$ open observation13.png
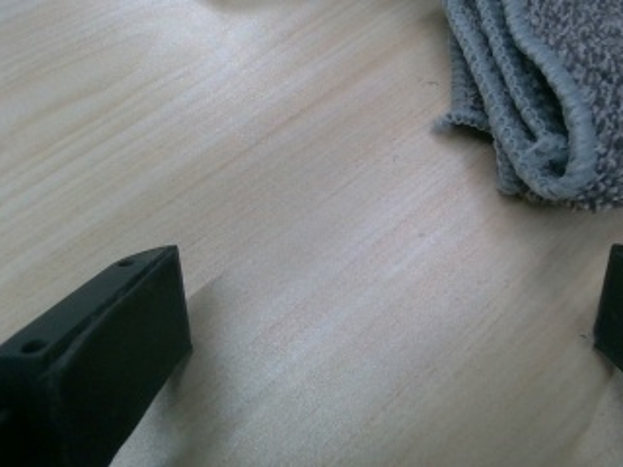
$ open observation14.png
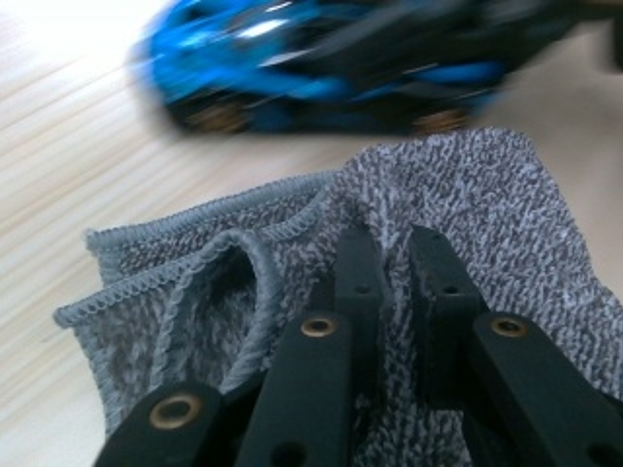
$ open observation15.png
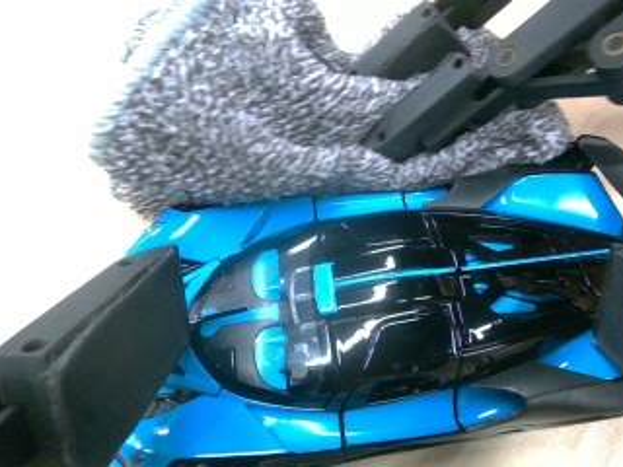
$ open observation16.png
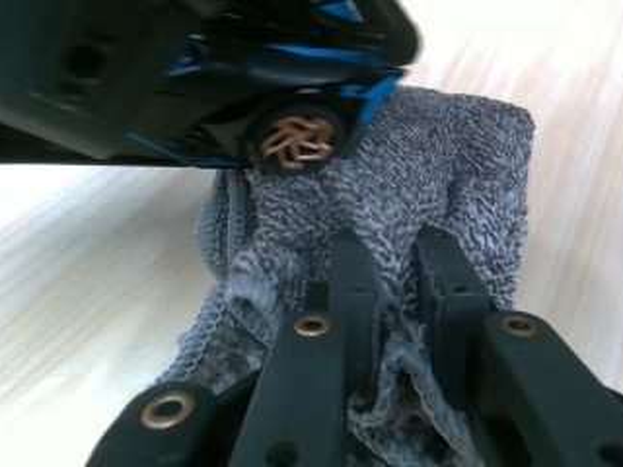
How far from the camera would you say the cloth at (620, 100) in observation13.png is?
approximately 8.9 cm
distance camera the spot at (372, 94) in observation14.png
approximately 15.9 cm
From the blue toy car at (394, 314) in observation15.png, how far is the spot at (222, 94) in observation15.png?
approximately 6.3 cm
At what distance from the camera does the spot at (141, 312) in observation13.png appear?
approximately 7.1 cm
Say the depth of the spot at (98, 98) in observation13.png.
approximately 13.5 cm
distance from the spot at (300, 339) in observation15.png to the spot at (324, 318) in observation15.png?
approximately 0.7 cm
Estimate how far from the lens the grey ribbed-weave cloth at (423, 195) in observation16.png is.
approximately 9.4 cm
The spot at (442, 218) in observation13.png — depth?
approximately 10.9 cm
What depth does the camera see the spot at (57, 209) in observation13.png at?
approximately 11.8 cm
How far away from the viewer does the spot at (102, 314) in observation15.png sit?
approximately 6.4 cm
